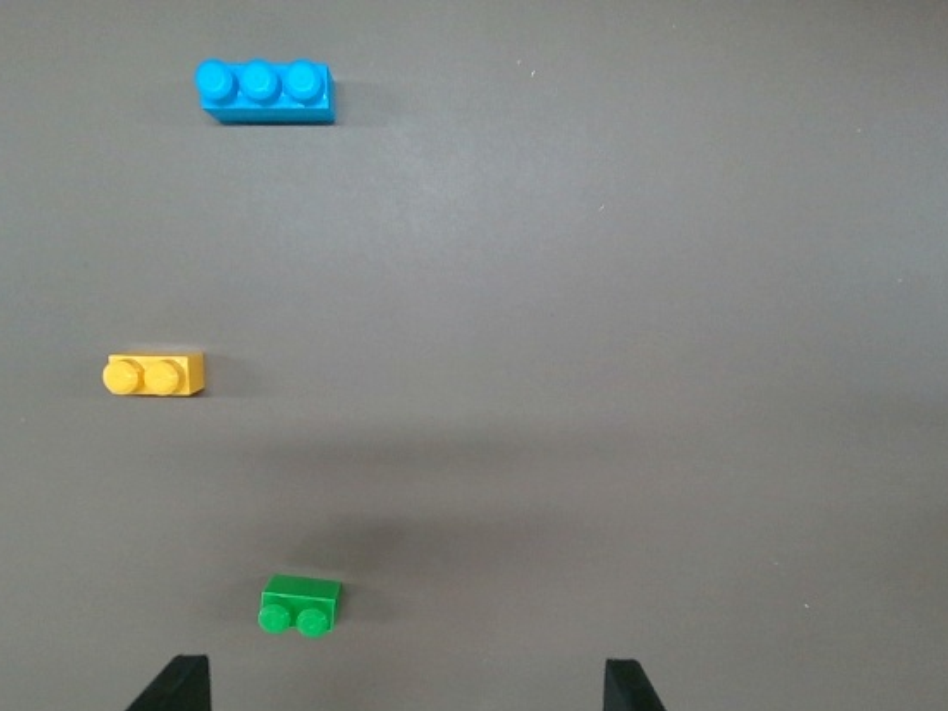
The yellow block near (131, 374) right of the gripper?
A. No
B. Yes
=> A
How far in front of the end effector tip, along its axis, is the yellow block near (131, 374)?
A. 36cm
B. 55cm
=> A
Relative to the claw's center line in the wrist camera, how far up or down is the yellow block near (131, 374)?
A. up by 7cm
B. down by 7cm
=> A
